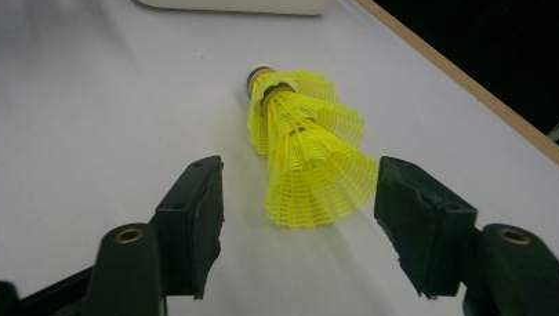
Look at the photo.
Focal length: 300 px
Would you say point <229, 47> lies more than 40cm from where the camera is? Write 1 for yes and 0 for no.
0
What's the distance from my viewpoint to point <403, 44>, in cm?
40.2cm from the camera.
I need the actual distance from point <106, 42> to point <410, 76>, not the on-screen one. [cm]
About 31.2cm apart.
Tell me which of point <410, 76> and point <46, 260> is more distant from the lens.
My answer is point <410, 76>.
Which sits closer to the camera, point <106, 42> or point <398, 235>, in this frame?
Looks like point <398, 235>.
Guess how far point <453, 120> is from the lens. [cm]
That's 31.4cm.
